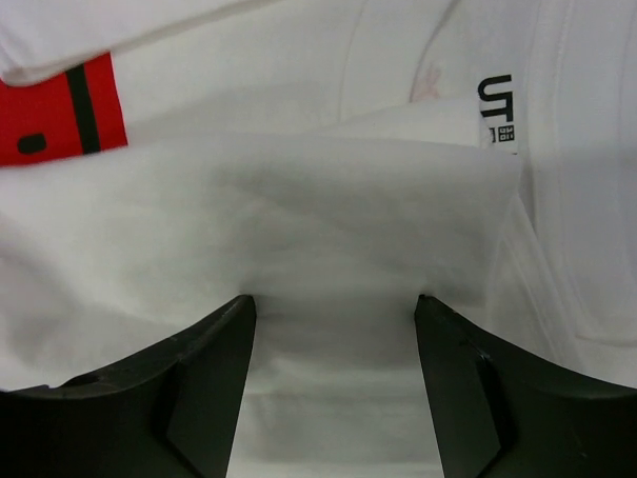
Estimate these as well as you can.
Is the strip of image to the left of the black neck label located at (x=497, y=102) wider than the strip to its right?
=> yes
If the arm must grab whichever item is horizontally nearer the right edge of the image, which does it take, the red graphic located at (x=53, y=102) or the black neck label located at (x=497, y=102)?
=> the black neck label
